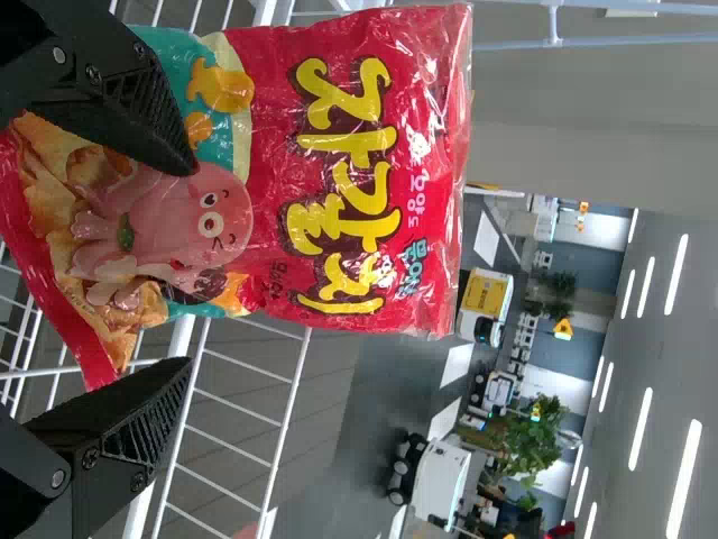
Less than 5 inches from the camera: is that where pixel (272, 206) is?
No.
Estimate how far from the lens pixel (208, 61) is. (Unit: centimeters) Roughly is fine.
Approximately 18 centimeters.
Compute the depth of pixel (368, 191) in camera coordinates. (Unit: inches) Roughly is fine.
Approximately 8 inches.
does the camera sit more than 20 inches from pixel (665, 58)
Yes.
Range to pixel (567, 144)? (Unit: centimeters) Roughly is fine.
Approximately 132 centimeters.
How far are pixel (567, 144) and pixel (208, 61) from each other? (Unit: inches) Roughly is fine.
Approximately 54 inches.
